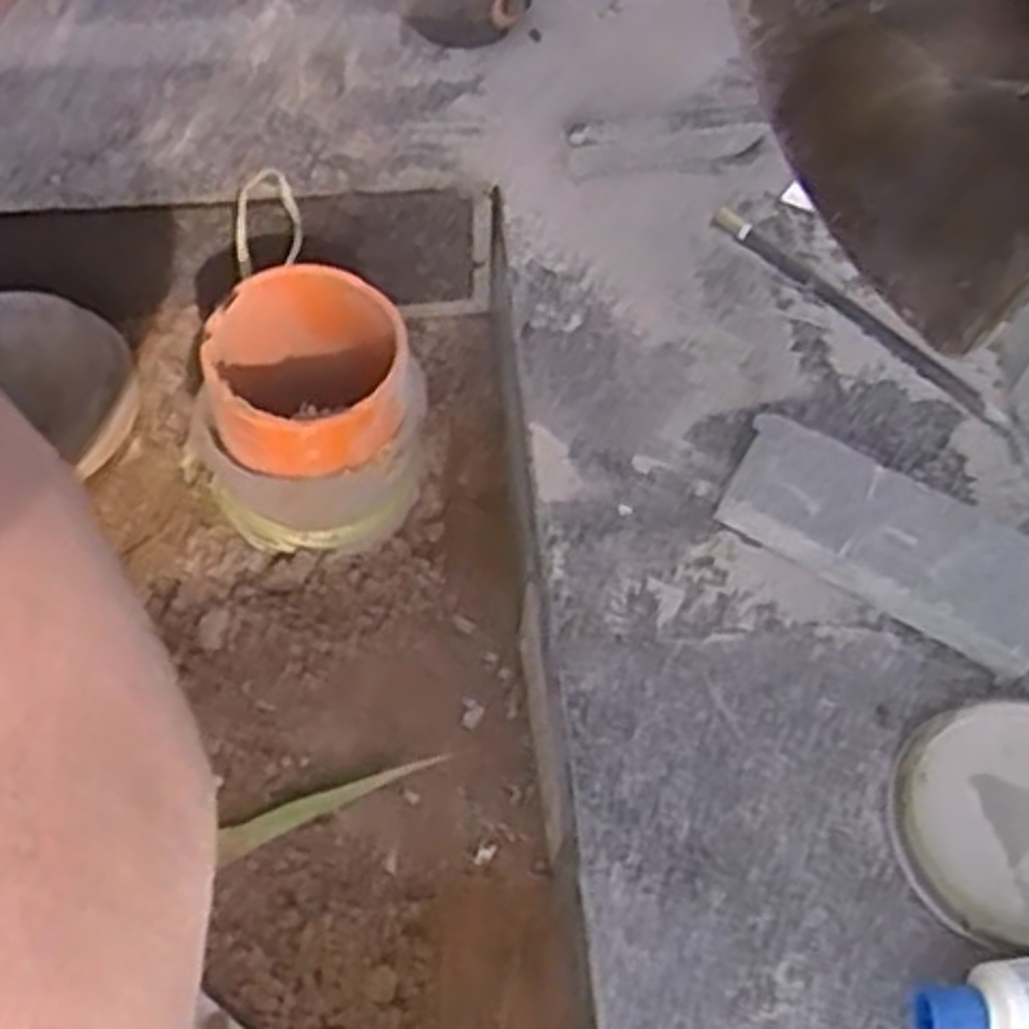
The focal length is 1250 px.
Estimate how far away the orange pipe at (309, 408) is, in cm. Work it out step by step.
Edge pixels: (303, 263), (303, 549)
True size across the line of sight ≈ 12.6 cm
Apparent size = 549 − 263 = 286 px
Depth = focal length × true size / apparent size = 1250 × 12.6 / 286 = 55.1 cm
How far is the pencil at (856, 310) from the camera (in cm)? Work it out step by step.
Edge pixels: (717, 213), (1010, 429)
True size across the line of sight ≈ 16.1 cm
Apparent size = √((1010 − 717)² + (429 − 213)²) = 364 px
Depth = focal length × true size / apparent size = 1250 × 16.1 / 364 = 55.3 cm
